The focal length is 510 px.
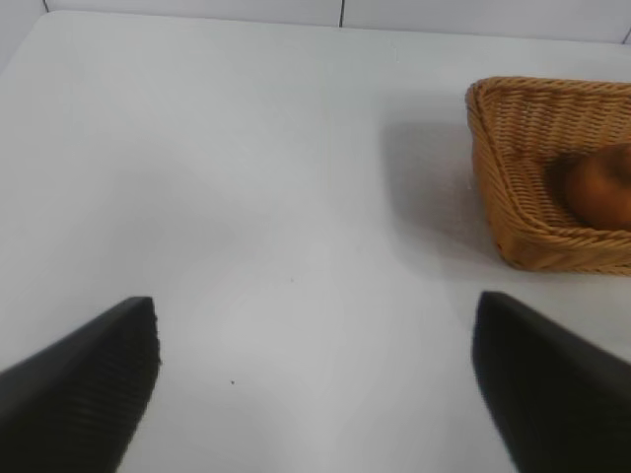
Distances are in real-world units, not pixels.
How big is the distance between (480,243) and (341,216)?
5.15 inches

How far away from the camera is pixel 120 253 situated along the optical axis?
0.440m

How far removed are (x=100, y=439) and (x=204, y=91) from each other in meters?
0.538

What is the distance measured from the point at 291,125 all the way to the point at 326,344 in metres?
0.262

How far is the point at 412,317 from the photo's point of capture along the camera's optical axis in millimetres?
418

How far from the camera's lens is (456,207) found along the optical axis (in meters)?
0.498

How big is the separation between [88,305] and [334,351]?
0.199 metres

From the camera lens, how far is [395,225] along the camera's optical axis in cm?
48.0

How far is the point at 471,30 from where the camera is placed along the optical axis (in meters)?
0.697

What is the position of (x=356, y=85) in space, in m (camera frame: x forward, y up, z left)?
(0.615, 0.166, -0.042)

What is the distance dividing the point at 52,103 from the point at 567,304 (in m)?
0.553

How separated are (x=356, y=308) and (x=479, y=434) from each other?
5.04 inches

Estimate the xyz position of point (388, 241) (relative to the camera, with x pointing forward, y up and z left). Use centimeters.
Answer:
(46.6, -1.7, -6.2)

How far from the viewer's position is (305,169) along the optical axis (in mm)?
518

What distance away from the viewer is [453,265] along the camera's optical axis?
453 mm

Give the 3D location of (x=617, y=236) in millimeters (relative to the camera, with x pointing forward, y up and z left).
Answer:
(372, -10, -215)

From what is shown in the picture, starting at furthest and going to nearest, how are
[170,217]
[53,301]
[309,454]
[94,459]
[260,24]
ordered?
[260,24] → [170,217] → [53,301] → [309,454] → [94,459]

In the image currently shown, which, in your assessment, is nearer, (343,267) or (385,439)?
(385,439)

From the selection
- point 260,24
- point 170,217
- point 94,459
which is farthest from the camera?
point 260,24

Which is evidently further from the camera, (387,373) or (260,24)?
(260,24)

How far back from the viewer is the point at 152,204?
1.566 feet

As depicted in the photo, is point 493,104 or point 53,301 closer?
point 53,301

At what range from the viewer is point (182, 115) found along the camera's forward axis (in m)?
0.560
